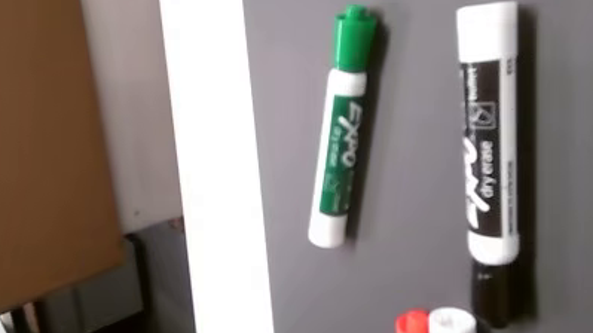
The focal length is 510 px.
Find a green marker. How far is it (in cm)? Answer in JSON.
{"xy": [355, 27], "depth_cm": 22.3}
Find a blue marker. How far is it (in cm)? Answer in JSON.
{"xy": [451, 324], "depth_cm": 22.1}
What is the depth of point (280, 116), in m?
0.306
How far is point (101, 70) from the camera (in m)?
0.649
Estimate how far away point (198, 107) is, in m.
0.389
